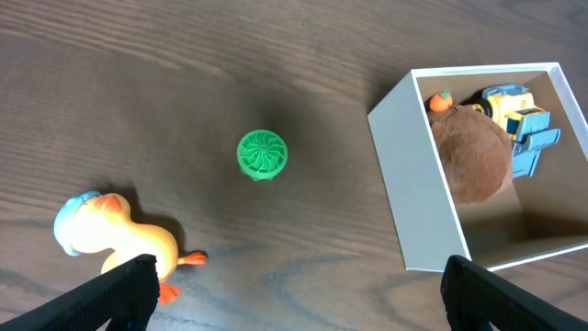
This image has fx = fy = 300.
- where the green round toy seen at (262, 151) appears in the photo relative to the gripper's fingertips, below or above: above
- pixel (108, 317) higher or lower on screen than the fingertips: lower
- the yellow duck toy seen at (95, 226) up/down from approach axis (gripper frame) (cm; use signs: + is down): 8
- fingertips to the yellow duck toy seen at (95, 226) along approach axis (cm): 12
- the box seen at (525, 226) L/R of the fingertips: right
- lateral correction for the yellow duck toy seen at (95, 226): left
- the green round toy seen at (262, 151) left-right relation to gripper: left
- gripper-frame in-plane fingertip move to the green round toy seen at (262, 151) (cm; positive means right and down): [-3, 5]
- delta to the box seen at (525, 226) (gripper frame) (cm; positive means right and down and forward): [29, 16, 23]
